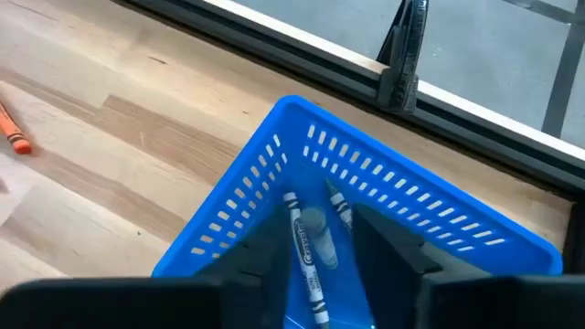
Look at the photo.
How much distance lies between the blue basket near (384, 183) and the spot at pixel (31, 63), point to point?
270 mm
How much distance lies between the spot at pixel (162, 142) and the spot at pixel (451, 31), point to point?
1458 mm
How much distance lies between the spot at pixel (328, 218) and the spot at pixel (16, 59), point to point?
260 mm
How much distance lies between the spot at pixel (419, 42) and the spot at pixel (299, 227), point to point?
134 mm
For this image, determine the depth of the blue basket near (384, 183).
168 mm
